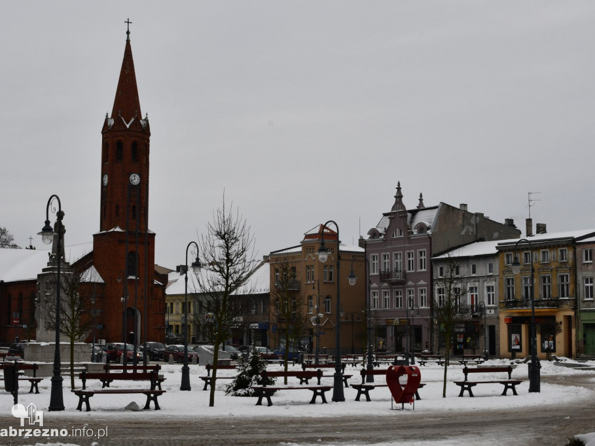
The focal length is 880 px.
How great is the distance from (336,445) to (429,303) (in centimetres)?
6213

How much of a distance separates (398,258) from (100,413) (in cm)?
6030

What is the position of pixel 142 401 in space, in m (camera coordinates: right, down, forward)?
(-4.47, 5.14, 25.27)

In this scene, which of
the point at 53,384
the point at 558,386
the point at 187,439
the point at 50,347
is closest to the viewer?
the point at 187,439

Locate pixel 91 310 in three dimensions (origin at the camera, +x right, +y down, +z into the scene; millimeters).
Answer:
(-17204, 7292, 73259)

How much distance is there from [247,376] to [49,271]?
66.5ft

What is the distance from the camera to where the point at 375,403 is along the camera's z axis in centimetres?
2460

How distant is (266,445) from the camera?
14971 mm

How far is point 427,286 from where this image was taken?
251ft

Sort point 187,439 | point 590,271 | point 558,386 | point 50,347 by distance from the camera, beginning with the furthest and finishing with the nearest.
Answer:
point 590,271 → point 50,347 → point 558,386 → point 187,439

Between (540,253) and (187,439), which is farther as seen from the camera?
(540,253)

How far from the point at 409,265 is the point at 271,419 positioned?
195 ft

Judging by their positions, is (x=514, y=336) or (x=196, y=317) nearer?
(x=196, y=317)

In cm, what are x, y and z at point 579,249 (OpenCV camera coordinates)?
(2091, 197, 6491)

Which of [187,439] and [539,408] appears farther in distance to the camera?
[539,408]

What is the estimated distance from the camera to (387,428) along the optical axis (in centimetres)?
1810

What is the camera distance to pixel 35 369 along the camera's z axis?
3080 centimetres

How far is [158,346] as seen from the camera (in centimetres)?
6748

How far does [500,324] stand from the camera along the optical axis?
69871 millimetres

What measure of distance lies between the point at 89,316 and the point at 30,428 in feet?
187

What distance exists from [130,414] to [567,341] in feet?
166

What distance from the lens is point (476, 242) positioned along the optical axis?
78185 millimetres

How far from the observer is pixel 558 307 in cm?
6592
